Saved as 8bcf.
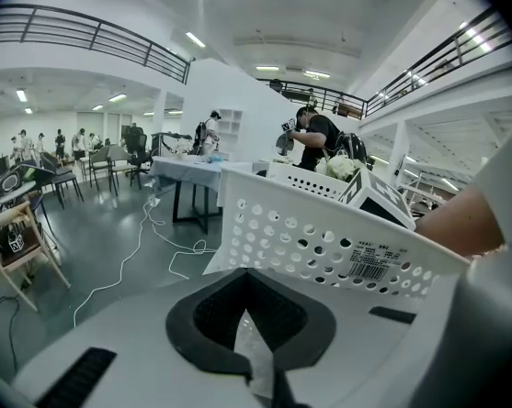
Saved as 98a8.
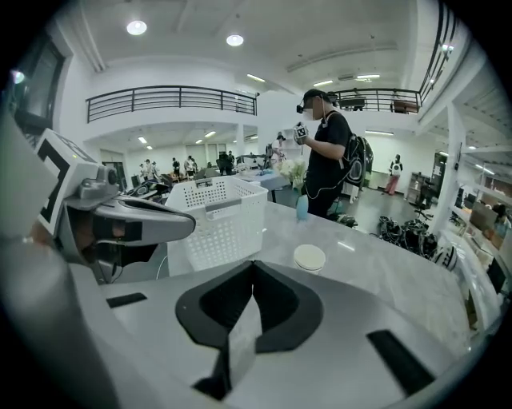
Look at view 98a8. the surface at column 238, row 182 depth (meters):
0.47
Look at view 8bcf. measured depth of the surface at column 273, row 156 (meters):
3.34
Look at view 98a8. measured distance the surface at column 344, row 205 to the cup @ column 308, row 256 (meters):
2.87
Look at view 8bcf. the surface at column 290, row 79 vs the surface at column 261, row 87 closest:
surface at column 261, row 87
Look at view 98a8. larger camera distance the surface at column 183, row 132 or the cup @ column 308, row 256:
surface at column 183, row 132
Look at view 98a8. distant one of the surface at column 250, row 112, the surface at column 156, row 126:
surface at column 250, row 112
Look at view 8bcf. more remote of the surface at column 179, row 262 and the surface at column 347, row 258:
surface at column 179, row 262
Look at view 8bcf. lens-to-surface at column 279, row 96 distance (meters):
2.93
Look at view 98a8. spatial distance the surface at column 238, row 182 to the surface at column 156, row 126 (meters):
4.45
